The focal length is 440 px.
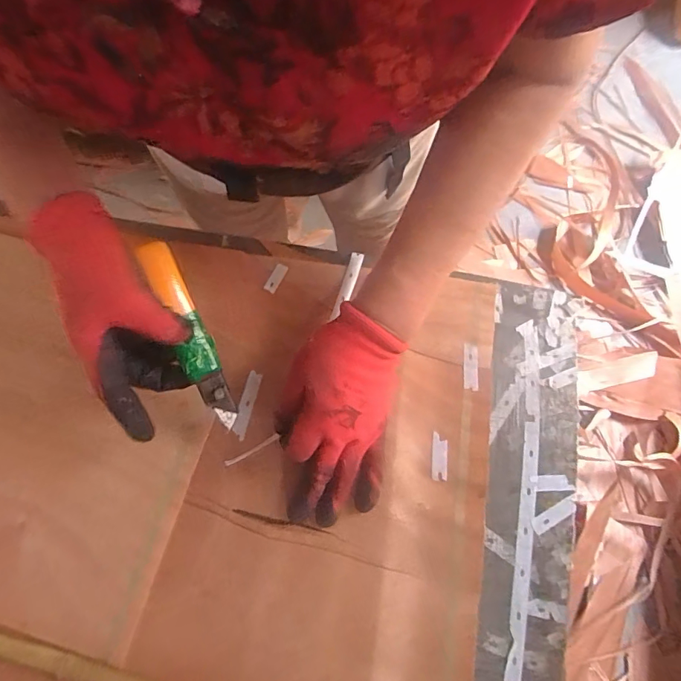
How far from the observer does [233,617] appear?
36.5 centimetres

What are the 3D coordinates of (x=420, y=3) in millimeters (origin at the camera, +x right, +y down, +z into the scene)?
(35, -148, 194)

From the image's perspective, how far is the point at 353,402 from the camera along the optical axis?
34.7cm

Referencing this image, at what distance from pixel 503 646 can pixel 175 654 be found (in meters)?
0.267

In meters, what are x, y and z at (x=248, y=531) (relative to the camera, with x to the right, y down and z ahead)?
(-0.080, 0.166, 0.382)

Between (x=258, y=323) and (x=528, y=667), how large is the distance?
1.246 ft

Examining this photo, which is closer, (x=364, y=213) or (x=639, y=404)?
(x=364, y=213)

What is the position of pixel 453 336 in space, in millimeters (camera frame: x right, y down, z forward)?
(112, -4, 436)

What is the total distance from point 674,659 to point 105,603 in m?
1.337

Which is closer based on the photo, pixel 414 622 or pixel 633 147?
pixel 414 622

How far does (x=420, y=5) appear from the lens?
0.195 m

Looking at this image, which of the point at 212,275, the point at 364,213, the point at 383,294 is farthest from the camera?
the point at 364,213

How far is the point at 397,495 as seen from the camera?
1.273 ft

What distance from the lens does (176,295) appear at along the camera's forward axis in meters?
0.362

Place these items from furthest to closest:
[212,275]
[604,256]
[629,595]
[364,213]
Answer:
1. [604,256]
2. [629,595]
3. [364,213]
4. [212,275]

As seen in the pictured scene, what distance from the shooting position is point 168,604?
0.371 m

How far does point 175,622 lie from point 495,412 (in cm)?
33.0

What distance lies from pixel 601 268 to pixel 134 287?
1.330 m

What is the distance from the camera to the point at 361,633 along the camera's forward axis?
361mm

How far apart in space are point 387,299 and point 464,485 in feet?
0.589

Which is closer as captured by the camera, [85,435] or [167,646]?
[167,646]

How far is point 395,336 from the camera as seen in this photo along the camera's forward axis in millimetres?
358

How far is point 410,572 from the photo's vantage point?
36.9 cm
